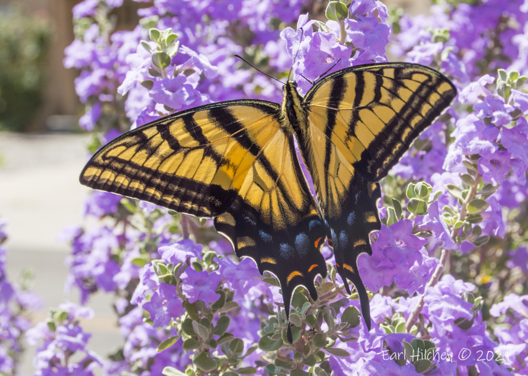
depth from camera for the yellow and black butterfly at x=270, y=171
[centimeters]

approx. 20.0 centimeters

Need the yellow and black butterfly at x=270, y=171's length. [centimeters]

approx. 10.3 centimeters

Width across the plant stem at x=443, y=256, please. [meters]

approx. 0.002 meters

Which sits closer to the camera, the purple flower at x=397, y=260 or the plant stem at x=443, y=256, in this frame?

the purple flower

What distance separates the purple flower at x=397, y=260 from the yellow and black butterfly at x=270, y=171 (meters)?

approx. 0.047 meters

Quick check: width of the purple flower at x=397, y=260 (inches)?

approx. 0.8 inches

